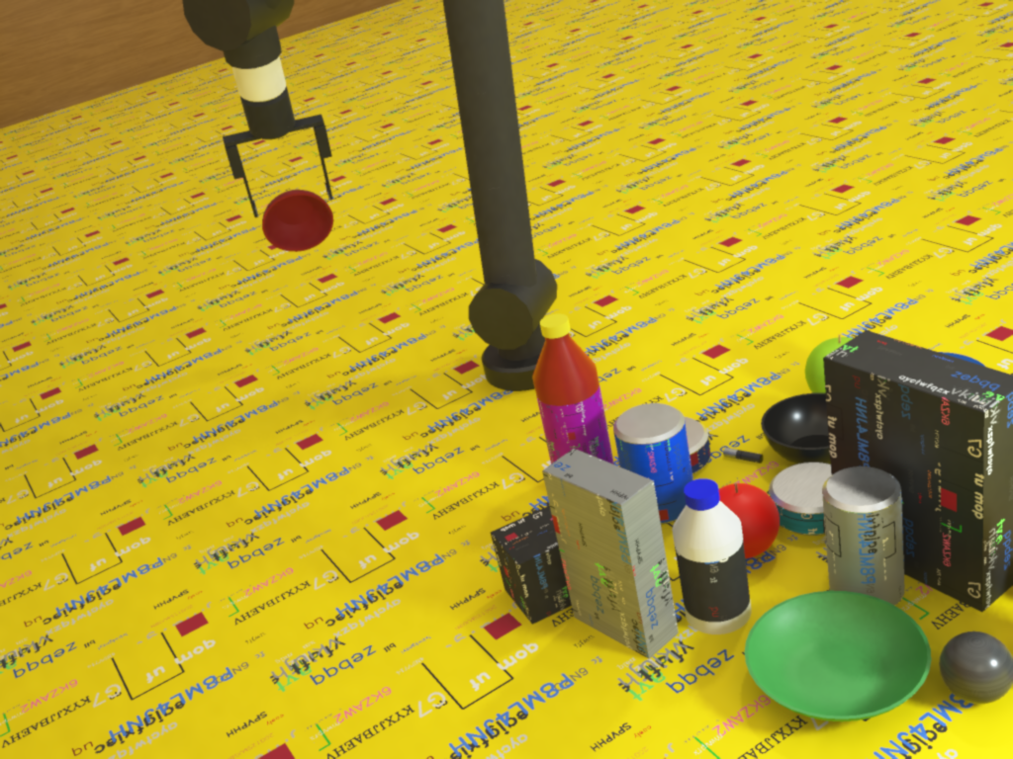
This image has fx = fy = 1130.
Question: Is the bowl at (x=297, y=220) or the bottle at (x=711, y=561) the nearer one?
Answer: The bottle

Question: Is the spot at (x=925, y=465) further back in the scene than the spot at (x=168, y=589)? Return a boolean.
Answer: False

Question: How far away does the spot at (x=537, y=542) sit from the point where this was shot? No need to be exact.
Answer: 1.09 m

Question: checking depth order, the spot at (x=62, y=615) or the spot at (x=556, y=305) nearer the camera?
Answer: The spot at (x=62, y=615)

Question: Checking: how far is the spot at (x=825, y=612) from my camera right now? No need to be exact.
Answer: 1.01 m

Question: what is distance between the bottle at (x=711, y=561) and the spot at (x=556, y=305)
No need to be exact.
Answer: 0.76 m

